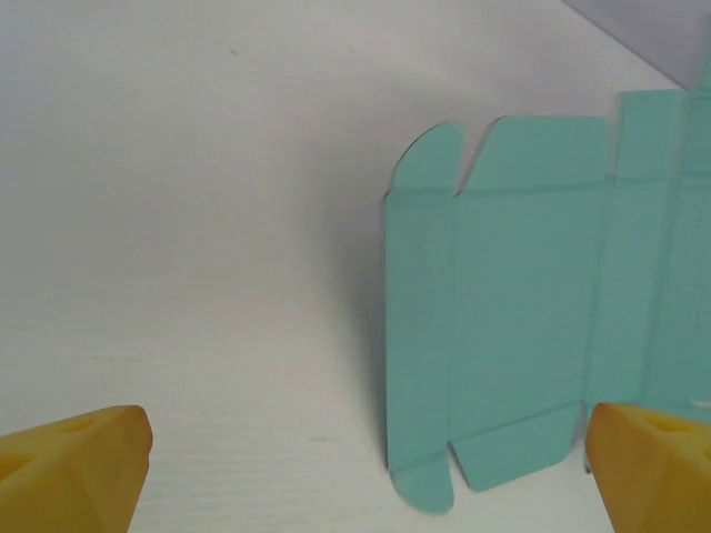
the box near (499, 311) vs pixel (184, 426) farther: the box near (499, 311)
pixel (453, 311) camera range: 21 centimeters
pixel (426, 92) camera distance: 33 centimeters
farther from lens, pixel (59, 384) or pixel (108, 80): pixel (108, 80)
